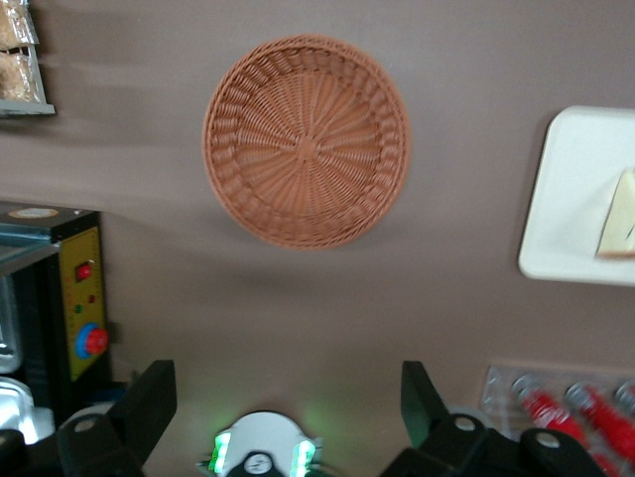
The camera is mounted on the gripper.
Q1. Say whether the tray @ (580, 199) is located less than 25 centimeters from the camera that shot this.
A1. no

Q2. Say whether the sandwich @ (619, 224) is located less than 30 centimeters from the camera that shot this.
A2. no

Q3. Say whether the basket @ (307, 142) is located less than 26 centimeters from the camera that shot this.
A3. no

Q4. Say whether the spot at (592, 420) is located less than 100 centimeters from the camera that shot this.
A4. yes

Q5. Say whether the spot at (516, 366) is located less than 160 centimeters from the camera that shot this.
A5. yes

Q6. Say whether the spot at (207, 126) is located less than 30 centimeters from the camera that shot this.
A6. no

